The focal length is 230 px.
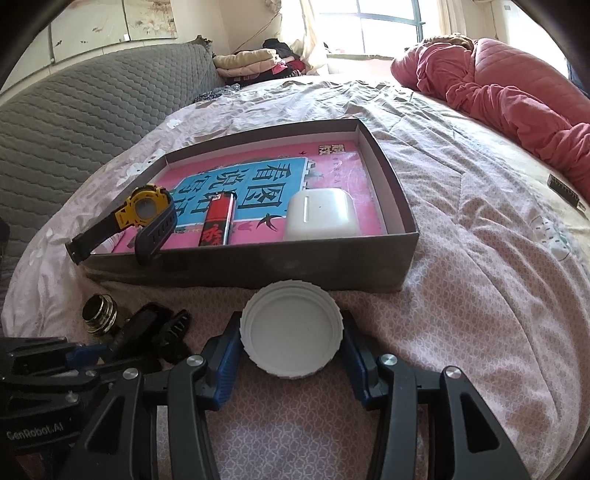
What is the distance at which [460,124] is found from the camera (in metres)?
0.354

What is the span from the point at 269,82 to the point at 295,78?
20.5 centimetres

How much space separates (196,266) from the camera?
121 millimetres

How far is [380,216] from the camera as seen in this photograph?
0.149 metres

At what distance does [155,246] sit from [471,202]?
250mm

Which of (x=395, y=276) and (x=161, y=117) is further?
(x=161, y=117)

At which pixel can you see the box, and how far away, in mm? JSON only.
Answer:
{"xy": [280, 265], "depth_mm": 113}

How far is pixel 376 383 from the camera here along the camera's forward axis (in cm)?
6.8

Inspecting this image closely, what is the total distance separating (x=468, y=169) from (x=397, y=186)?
0.574 feet

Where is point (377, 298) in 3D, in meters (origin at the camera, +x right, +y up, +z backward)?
(0.044, -0.021, -0.111)

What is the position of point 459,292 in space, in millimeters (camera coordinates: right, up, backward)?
(93, -19, -101)

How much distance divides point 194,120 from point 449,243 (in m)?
0.732

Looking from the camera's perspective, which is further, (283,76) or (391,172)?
(283,76)

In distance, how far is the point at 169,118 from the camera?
626 mm

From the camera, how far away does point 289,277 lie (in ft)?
0.390

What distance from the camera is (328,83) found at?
2.137ft

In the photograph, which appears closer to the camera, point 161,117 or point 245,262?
point 245,262

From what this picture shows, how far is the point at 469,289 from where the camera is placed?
0.100m
